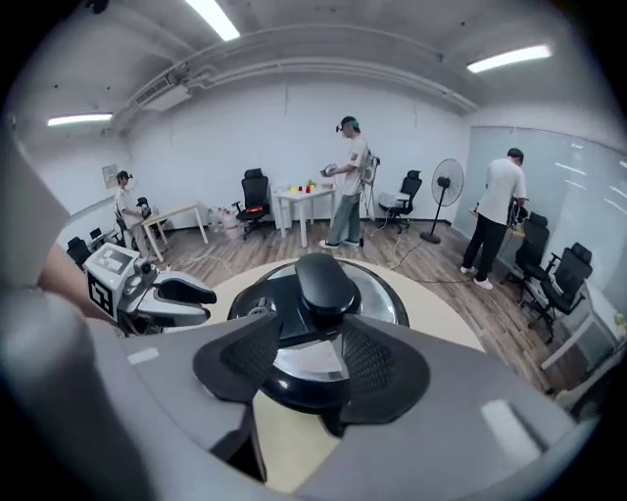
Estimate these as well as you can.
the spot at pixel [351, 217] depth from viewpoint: 2.08 m
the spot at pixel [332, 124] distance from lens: 2.19 m
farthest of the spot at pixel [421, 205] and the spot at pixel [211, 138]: the spot at pixel [421, 205]
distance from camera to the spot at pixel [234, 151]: 2.40 m
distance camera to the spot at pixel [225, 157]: 2.44 m
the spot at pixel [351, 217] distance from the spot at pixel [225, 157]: 2.67 m
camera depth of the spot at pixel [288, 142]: 2.35 m
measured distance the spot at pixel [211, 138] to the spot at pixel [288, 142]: 1.62 m
